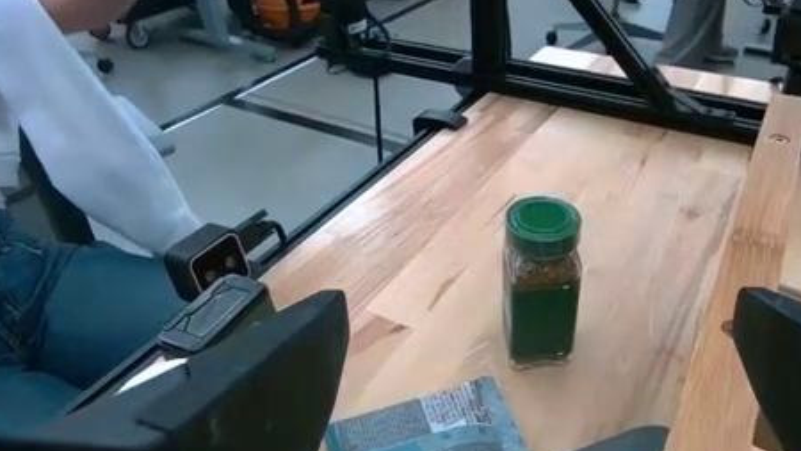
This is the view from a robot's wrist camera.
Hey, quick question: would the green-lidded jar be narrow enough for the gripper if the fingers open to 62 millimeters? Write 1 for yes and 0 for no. 1
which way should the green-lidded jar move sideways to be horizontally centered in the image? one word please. Left.
